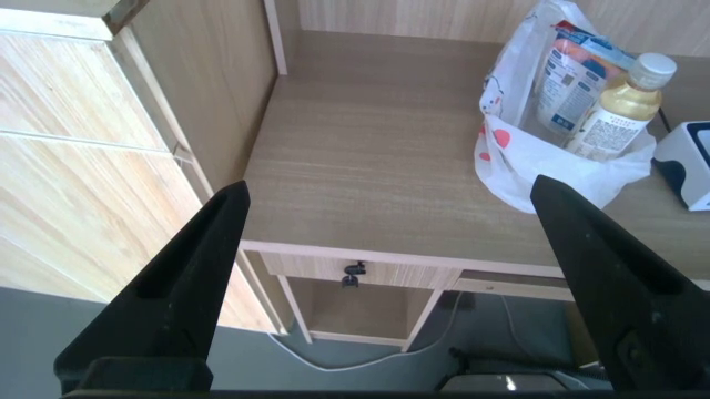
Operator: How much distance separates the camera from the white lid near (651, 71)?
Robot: 383 millimeters
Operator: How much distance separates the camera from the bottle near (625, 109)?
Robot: 414 millimeters
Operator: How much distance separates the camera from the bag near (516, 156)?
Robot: 461 millimeters
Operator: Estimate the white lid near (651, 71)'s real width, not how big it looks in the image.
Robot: 38 millimeters
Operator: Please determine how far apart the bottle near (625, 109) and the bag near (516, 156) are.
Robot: 124 millimeters
